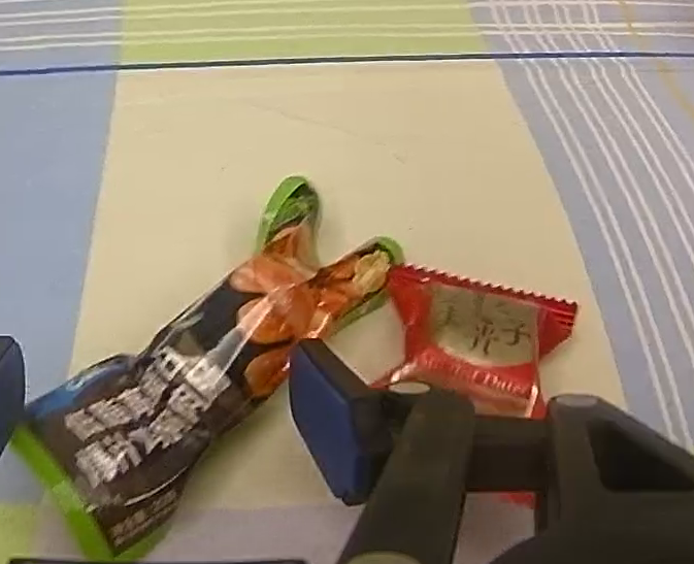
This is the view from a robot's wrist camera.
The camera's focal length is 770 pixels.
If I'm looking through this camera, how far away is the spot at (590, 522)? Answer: 0.074 m.
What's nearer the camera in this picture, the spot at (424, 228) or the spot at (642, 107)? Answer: The spot at (424, 228).
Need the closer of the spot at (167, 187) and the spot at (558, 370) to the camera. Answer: The spot at (558, 370).
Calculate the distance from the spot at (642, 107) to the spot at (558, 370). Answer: 0.132 m.
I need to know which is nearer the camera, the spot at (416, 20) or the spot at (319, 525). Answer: The spot at (319, 525).
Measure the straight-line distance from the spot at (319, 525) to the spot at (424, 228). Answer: 0.099 m.
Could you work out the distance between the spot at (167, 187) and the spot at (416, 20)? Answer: 0.137 m.
